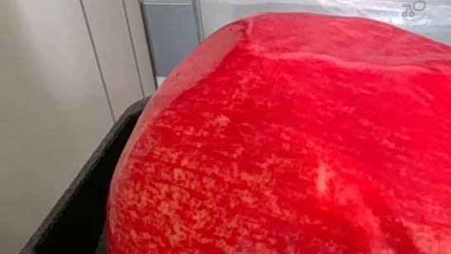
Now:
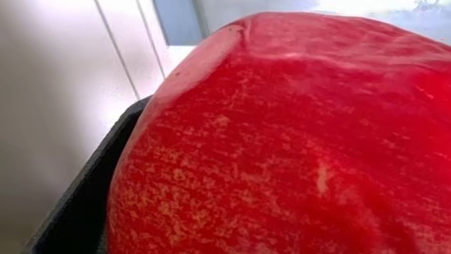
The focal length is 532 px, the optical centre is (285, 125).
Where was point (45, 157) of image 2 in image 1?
[18, 204]
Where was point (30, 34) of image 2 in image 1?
[22, 66]
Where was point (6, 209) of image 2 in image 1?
out of view
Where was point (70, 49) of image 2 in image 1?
[59, 85]
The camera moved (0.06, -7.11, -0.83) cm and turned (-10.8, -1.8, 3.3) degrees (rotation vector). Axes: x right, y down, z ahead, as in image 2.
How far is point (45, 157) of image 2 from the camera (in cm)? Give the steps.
Match in image 1: (18, 204)
Lens distortion: small
With the camera's turn undone = (18, 204) rotated by (10.8, 1.8, -3.3) degrees = (44, 117)
Parallax in y = 117 - 157 = -40 px
Pixels from centre = 117 - 125 = -8 px
Depth = (focal length * move down - pixels from centre * move ahead) / parallax = (532 * (-7.11) - (-8) * (-0.83)) / (-40) = (-3782.52 - 6.64) / (-40) = -3789.16 / (-40) = 94.7 cm
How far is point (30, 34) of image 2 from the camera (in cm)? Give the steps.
Match in image 1: (22, 66)
Lens distortion: small
With the camera's turn undone = (22, 66) rotated by (10.8, 1.8, -3.3) degrees = (27, -22)
Parallax in y = -22 - 34 = -56 px
Pixels from centre = -22 - 125 = -147 px
Depth = (focal length * move down - pixels from centre * move ahead) / parallax = (532 * (-7.11) - (-147) * (-0.83)) / (-56) = (-3782.52 - 122.01) / (-56) = -3904.53 / (-56) = 69.7 cm
